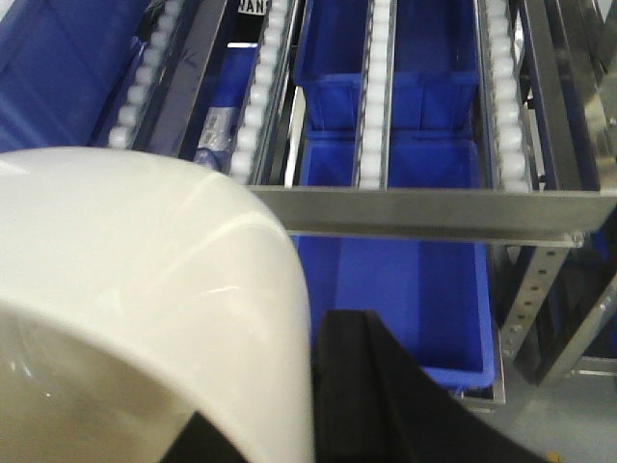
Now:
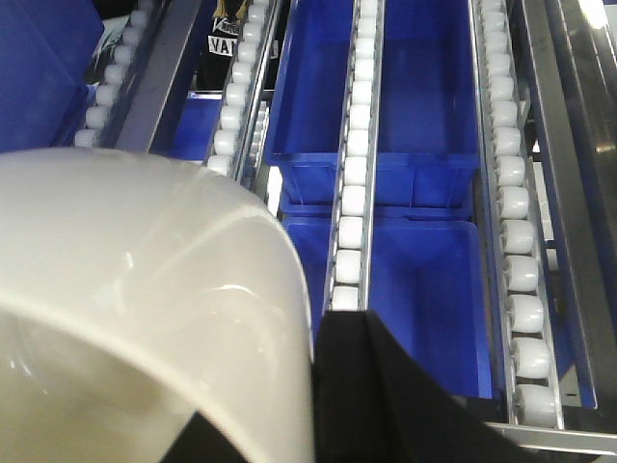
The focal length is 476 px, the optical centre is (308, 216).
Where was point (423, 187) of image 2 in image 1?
[430, 107]
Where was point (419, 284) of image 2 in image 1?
hidden
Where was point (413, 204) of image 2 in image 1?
[421, 127]
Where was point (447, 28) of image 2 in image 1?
out of view
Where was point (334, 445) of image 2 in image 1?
on the gripper
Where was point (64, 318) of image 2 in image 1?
on the gripper
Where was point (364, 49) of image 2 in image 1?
out of view
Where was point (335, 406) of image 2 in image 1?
on the gripper
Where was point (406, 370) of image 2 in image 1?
on the gripper
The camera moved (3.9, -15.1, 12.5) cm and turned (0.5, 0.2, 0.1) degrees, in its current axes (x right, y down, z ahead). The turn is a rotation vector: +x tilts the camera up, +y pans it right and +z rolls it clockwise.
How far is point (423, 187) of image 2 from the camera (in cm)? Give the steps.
Same point in image 1: (430, 107)
Lens distortion: small
Without the rotation = (430, 107) rotated by (-0.5, -0.2, -0.1) degrees = (428, 111)
Disparity in y = 111 - 187 = -76 px
Pixels from centre = 111 - 216 = -105 px
Depth = (focal length * move down - pixels from centre * move ahead) / disparity = (476 * (-15.1) - (-105) * 12.5) / (-76) = (-7187.6 - (-1312.5)) / (-76) = -5875.1 / (-76) = 77.3 cm
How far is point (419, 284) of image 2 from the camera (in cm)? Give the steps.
Same point in image 1: hidden, so can't triangulate
Depth ≈ 88.5 cm
